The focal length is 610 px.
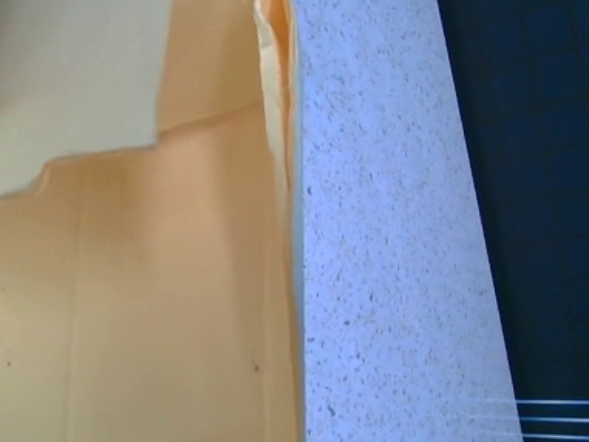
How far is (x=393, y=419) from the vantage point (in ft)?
1.13

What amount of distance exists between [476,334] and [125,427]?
0.41 meters

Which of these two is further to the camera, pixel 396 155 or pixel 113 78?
pixel 396 155

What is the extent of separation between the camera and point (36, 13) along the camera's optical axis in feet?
0.28

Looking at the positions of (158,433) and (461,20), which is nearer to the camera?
(158,433)

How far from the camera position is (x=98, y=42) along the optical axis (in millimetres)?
83

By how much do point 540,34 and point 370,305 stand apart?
288mm

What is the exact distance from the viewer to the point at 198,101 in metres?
0.12

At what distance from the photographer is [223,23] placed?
101 mm

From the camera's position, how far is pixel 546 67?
49.1cm

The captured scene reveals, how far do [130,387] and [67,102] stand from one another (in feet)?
0.21

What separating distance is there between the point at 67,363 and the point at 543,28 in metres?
0.47

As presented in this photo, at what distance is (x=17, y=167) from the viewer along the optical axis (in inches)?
3.20

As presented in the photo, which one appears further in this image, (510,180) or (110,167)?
(510,180)

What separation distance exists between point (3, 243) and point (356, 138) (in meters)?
0.24

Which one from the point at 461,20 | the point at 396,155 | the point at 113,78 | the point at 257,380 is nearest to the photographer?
the point at 113,78

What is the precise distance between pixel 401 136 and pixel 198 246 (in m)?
0.30

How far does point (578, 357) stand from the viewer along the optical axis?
53.2 centimetres

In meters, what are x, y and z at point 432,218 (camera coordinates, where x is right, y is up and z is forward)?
(0.097, 0.001, 0.431)

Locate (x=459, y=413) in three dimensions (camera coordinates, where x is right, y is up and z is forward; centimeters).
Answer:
(12.0, -14.0, 43.0)

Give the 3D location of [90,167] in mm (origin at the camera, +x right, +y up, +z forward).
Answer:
(-44, 11, 132)

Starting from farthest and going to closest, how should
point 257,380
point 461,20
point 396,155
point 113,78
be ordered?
point 461,20, point 396,155, point 257,380, point 113,78

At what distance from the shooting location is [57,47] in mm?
85
